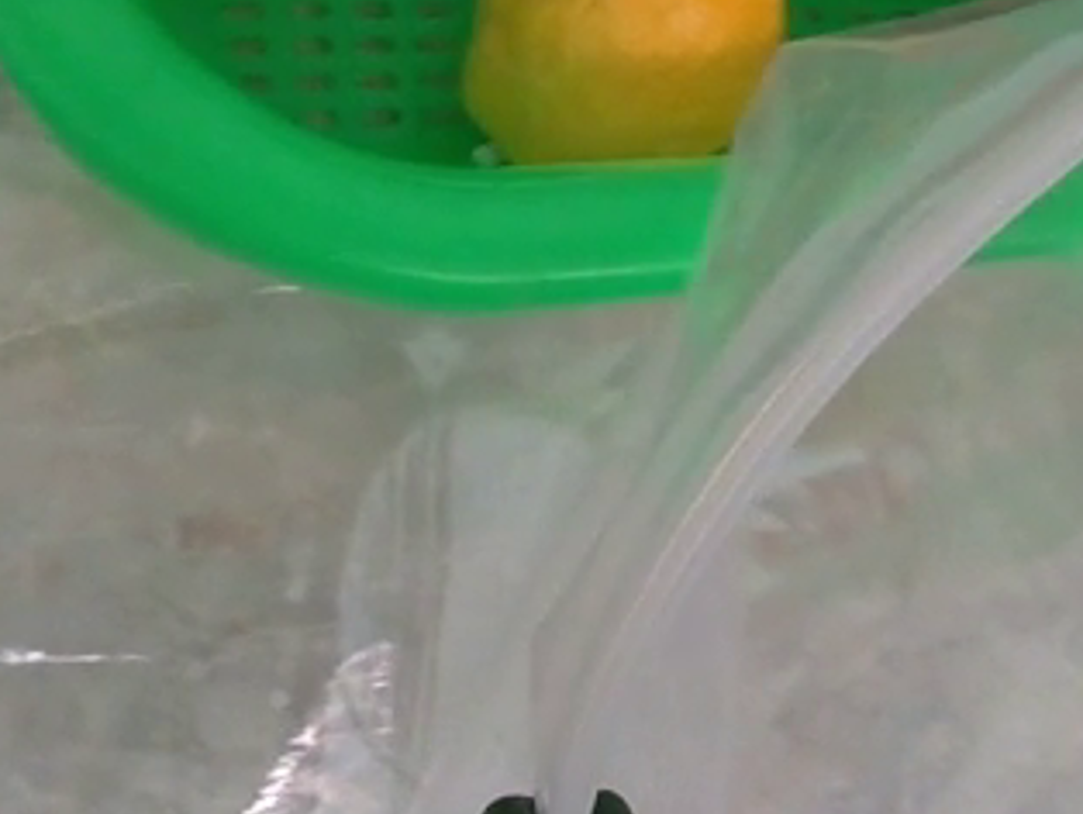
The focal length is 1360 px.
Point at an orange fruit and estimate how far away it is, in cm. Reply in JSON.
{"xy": [629, 22], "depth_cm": 20.8}
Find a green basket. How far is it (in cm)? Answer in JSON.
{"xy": [232, 32], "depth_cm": 23.6}
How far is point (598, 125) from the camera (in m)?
0.22
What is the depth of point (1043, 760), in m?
0.29
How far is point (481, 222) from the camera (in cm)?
15.4
